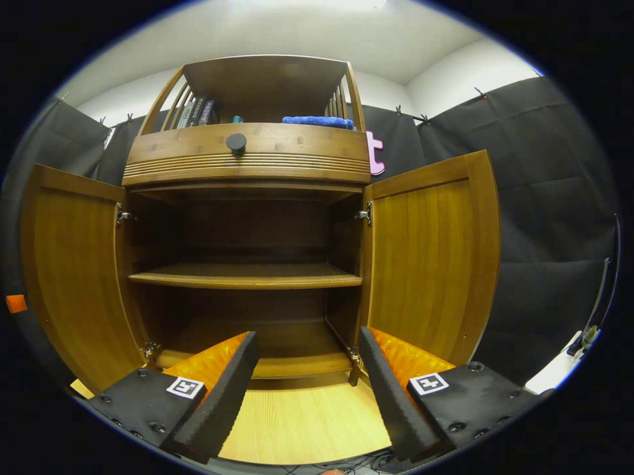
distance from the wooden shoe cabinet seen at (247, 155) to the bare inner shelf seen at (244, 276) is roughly 0.312 meters
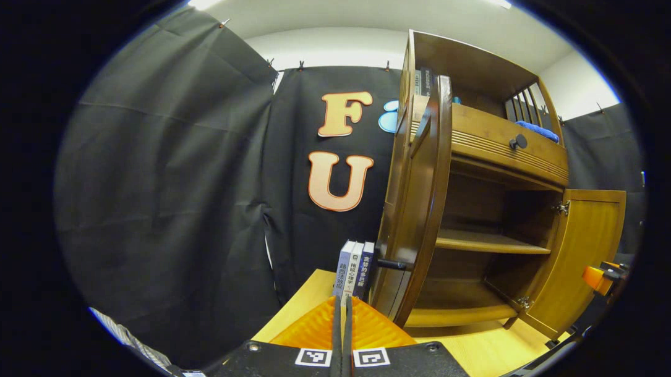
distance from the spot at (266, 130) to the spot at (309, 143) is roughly 0.264 meters
